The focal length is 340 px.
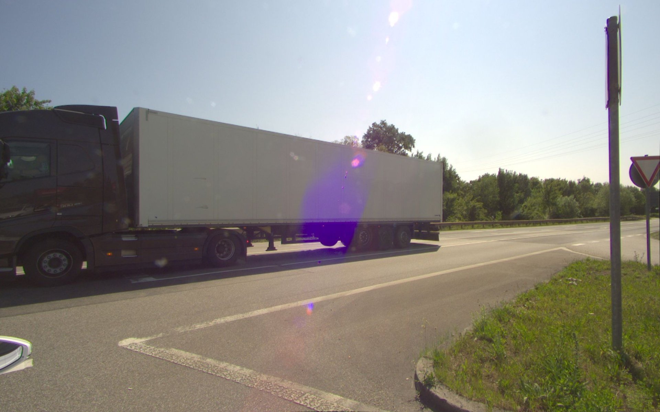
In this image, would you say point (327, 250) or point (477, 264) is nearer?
point (477, 264)

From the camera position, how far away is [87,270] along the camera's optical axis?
9.00 meters

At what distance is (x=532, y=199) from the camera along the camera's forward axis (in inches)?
2805

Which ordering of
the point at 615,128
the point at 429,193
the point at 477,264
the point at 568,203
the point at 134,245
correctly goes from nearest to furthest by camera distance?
the point at 615,128 < the point at 134,245 < the point at 477,264 < the point at 429,193 < the point at 568,203

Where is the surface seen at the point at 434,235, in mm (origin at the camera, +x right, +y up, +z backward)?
(5290, -1140, -17199)

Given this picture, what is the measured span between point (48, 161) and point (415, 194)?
12.9 m

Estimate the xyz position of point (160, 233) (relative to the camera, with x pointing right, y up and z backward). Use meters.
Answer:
(-5.08, -0.60, -10.08)

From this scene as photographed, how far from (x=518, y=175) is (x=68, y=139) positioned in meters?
84.2

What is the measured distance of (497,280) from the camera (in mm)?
7776

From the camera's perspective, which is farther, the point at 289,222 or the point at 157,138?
the point at 289,222

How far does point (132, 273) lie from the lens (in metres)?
8.67

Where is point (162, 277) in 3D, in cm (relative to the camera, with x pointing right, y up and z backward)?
(-403, -151, -810)

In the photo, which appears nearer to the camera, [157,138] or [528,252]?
[157,138]

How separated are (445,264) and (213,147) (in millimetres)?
7526

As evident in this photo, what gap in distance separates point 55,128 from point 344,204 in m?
8.56

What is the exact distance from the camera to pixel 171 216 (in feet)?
29.5

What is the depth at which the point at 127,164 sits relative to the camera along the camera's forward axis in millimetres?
9087

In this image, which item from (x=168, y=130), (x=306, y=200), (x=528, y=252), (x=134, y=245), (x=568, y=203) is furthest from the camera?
(x=568, y=203)

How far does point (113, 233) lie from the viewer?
28.8 ft

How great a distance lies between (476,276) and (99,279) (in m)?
8.89

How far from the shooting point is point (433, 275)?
27.5 feet

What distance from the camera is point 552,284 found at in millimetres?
6589

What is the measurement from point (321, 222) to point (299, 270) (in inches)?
119
